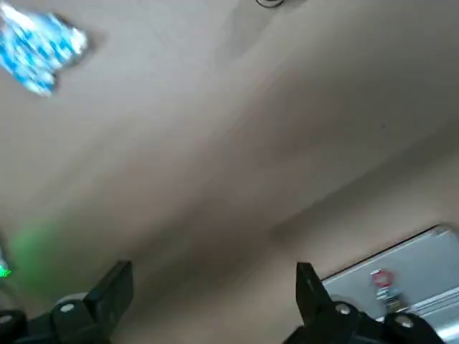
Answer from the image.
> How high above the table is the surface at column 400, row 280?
It's 3 inches up.
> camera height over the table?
The camera is at 15 inches.
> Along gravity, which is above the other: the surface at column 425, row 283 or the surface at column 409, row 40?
The surface at column 425, row 283 is higher.
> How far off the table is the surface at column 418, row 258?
Its height is 2 inches.
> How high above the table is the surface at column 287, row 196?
It's 0 inches up.
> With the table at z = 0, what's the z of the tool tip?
The drop is 11 inches.
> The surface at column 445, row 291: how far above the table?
Its height is 4 inches.
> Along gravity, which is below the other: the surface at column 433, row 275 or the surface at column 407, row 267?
The surface at column 407, row 267 is lower.
